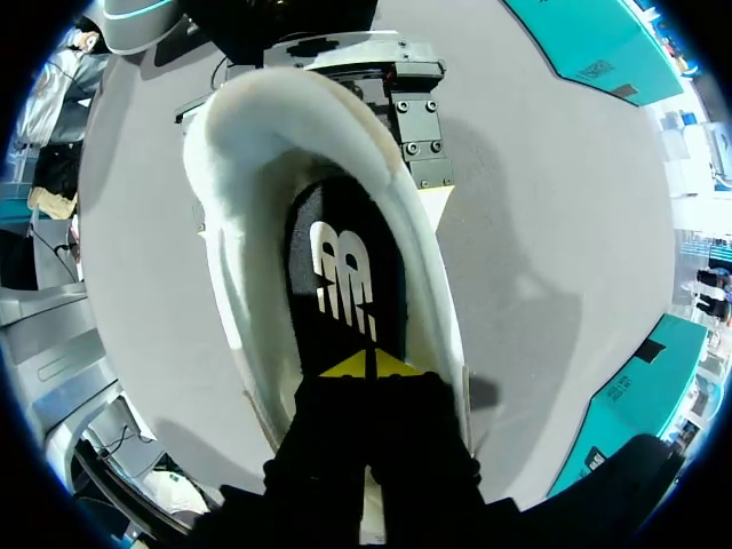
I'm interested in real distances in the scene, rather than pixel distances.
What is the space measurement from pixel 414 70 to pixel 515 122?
0.12 meters

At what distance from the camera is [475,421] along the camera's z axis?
6.84 inches

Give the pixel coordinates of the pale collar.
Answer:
(269, 119)

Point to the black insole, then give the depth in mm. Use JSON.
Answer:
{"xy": [337, 256], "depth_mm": 111}

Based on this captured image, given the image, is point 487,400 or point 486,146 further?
point 487,400

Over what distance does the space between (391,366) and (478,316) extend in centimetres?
9.8

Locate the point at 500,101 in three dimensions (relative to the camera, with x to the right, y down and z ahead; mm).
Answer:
(108, -133, 143)

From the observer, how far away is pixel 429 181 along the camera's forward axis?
10.0cm

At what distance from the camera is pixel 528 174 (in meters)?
0.15

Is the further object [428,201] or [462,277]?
[462,277]

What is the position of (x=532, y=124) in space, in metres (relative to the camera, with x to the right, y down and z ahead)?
(0.140, -0.120, 0.145)

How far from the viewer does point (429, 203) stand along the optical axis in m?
0.10

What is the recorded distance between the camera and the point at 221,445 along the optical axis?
0.17 metres

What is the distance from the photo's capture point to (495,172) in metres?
0.15

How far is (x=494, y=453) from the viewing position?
0.18 meters

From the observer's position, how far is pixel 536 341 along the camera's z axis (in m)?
0.17

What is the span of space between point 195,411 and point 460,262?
11.15 inches

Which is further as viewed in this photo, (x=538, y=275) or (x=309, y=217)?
(x=538, y=275)

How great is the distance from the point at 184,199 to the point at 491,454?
1.269 feet
